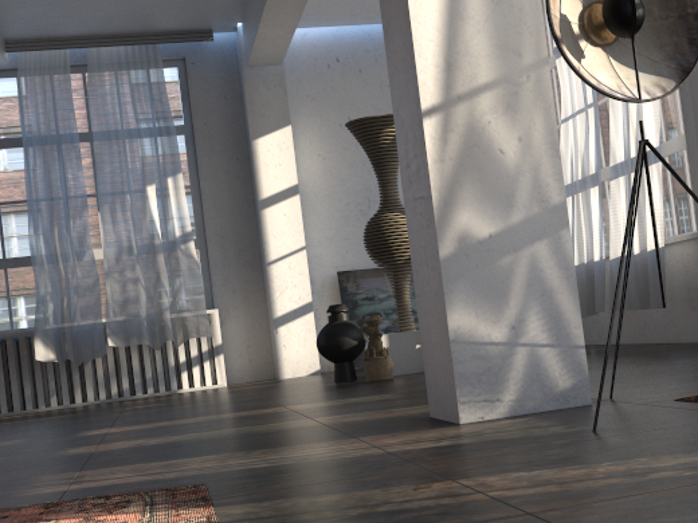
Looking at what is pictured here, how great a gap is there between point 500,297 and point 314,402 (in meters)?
3.09

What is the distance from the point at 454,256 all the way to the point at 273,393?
5.29 metres

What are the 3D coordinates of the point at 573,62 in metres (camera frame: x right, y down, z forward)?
(0.86, -0.77, 4.52)

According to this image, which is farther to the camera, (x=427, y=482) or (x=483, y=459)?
(x=483, y=459)

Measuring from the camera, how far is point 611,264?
1004 centimetres

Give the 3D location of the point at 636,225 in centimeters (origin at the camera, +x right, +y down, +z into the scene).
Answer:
(234, -29, 950)

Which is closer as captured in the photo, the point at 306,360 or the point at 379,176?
the point at 379,176

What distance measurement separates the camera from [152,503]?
11.7 feet

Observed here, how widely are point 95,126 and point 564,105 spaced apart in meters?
5.16

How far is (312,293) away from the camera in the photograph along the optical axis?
13817 mm

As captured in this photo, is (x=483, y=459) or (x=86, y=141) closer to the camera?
(x=483, y=459)

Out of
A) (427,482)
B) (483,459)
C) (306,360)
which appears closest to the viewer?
(427,482)

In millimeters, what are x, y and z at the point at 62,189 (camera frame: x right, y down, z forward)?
(-3080, -776, 13362)

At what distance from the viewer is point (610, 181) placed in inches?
397

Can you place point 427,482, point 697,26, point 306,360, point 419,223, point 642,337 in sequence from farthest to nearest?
1. point 306,360
2. point 642,337
3. point 419,223
4. point 697,26
5. point 427,482

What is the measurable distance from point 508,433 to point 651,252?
17.6 feet

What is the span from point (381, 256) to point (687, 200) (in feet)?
9.12

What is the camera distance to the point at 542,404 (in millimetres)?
4944

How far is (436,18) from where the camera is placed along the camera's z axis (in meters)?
5.00

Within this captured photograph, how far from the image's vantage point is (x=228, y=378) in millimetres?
13605

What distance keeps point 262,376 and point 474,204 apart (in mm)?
8956

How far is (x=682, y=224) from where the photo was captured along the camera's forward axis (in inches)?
377

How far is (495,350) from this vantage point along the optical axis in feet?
16.2
